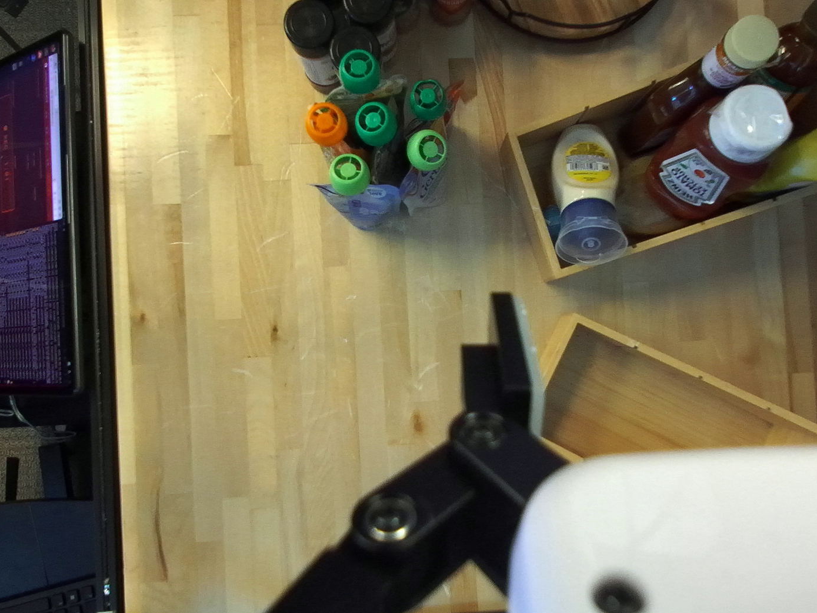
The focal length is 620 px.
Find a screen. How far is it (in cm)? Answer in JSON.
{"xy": [22, 223], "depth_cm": 64.6}
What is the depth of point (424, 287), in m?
0.638
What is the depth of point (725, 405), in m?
0.633
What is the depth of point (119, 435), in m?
0.624
